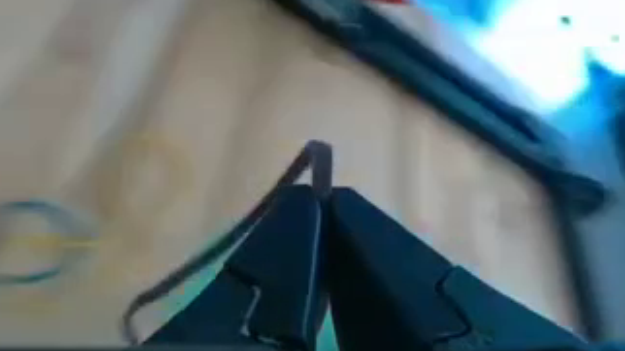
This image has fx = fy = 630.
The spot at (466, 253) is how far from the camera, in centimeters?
52.3 cm
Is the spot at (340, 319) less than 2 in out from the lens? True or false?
False
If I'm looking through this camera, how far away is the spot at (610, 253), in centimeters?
274.9 cm
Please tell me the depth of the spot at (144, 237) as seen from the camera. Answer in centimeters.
34.2 cm
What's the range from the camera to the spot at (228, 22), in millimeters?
492 mm
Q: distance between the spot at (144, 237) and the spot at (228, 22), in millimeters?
217 mm
